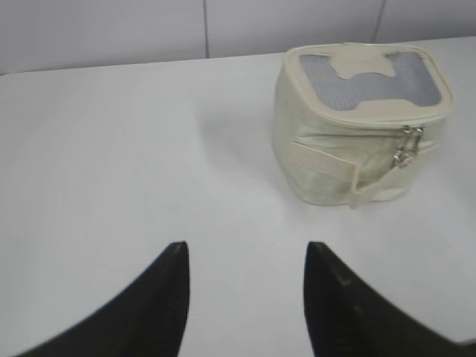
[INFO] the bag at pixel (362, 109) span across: 17.9 cm
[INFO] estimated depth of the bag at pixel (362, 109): 35.1 cm
